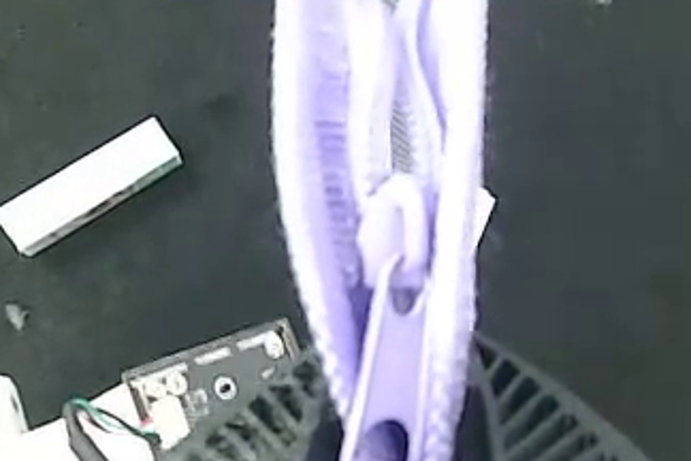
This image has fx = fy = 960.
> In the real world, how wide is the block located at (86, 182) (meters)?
0.020 m
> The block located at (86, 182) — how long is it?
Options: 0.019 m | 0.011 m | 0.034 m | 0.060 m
0.060 m
